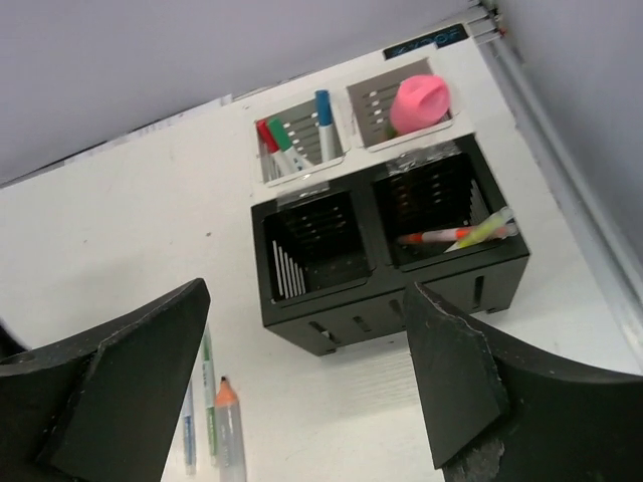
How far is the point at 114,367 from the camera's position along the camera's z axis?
0.273 ft

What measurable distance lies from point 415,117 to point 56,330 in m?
0.516

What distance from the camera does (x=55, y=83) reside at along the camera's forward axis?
56.6 centimetres

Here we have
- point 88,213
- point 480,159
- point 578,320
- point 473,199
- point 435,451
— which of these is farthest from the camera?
point 88,213

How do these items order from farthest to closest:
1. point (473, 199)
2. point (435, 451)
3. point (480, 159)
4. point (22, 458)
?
point (473, 199)
point (480, 159)
point (435, 451)
point (22, 458)

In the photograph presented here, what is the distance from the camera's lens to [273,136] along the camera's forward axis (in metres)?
0.367

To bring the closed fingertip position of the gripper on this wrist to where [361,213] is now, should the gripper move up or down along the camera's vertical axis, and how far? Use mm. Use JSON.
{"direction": "up", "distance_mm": 42}

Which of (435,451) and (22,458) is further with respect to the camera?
(435,451)

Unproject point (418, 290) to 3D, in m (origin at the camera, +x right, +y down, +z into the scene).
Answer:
(0.033, 0.015, 0.134)

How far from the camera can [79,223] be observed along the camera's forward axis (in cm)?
58.6

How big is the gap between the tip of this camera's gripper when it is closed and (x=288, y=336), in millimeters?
175

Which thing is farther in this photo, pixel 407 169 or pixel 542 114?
pixel 542 114

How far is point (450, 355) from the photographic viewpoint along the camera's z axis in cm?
9.8

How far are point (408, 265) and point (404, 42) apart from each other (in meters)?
0.412

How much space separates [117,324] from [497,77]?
53.7cm

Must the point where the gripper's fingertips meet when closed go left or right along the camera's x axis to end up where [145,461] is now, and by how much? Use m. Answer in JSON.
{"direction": "left", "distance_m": 0.039}

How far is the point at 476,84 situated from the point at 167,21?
1.334 ft

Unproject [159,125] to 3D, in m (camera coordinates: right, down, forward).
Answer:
(-0.266, -0.199, 0.639)

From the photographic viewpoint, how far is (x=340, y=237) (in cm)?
37.6

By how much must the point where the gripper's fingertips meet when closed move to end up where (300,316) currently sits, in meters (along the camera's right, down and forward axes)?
(-0.009, 0.033, 0.132)

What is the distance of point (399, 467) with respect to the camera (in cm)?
33.6

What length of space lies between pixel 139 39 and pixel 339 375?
507mm

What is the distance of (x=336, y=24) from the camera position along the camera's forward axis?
55.1cm

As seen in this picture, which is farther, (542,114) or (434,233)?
(542,114)

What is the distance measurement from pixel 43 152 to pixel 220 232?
16.57 inches

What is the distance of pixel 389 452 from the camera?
0.343 metres

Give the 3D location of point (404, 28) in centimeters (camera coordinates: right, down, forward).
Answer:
(12.0, -31.9, 56.9)
